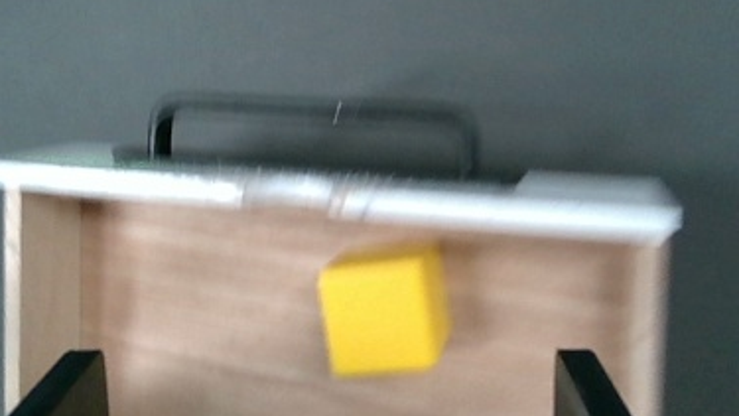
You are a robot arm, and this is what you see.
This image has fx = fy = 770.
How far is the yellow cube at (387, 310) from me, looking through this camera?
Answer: 35 cm
